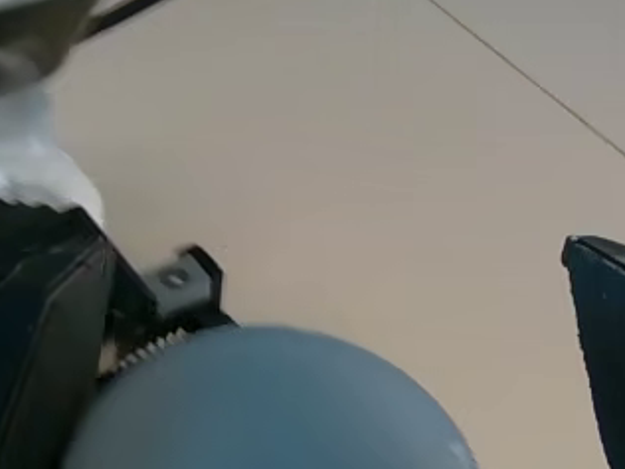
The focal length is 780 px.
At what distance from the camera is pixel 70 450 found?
0.096 metres

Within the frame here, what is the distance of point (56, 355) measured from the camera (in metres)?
0.095

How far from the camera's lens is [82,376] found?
0.104 meters

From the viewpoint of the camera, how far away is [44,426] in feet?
0.293

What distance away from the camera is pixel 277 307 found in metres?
0.408

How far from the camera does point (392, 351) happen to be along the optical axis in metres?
0.398
